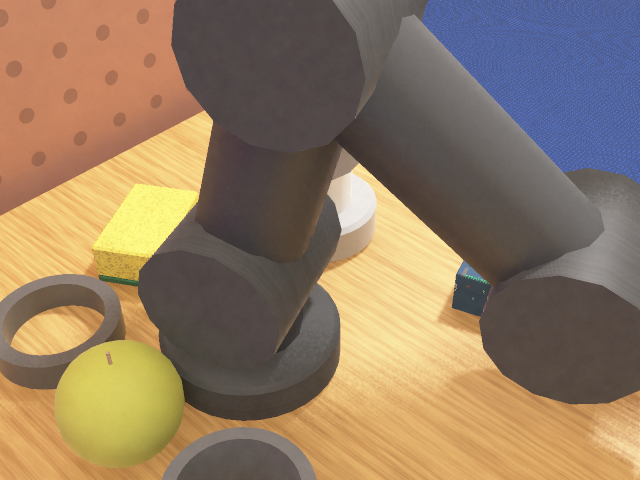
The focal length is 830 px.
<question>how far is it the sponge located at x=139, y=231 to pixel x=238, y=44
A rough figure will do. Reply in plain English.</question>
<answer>The estimated distance from pixel x=238, y=44 to the sponge located at x=139, y=231 is 321 millimeters.</answer>
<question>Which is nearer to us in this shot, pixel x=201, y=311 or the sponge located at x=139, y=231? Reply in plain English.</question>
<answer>Between pixel x=201, y=311 and the sponge located at x=139, y=231, the one closer to the camera is pixel x=201, y=311.</answer>
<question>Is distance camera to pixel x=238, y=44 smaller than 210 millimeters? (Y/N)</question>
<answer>N</answer>
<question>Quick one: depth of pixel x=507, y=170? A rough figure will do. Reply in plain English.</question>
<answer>The distance between the lens and pixel x=507, y=170 is 446 millimeters.</answer>
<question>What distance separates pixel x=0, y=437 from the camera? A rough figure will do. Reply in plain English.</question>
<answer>From the lens, pixel x=0, y=437 is about 572 millimeters away.</answer>
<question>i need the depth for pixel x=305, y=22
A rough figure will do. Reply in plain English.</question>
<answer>The distance between the lens and pixel x=305, y=22 is 374 millimeters.</answer>
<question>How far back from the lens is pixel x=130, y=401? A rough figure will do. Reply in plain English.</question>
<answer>Pixel x=130, y=401 appears at a camera distance of 508 millimeters.</answer>
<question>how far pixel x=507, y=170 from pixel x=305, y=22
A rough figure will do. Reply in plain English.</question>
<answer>Measured point to point, pixel x=507, y=170 and pixel x=305, y=22 are 143 millimeters apart.</answer>
